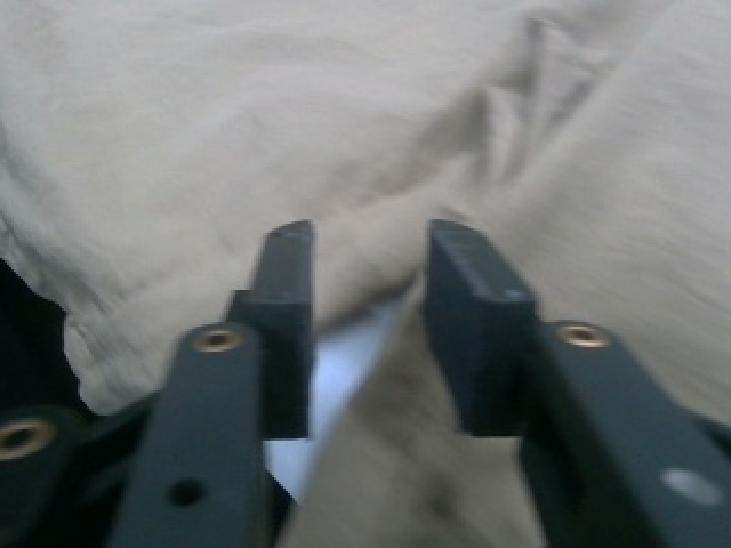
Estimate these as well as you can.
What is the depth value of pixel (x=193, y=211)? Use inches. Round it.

Estimated at 6 in.

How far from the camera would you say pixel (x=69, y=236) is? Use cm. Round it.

14 cm from the camera.

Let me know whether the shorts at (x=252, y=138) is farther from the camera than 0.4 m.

No

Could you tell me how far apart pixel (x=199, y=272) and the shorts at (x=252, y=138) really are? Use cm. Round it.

roughly 5 cm

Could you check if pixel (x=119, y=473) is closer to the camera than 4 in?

Yes

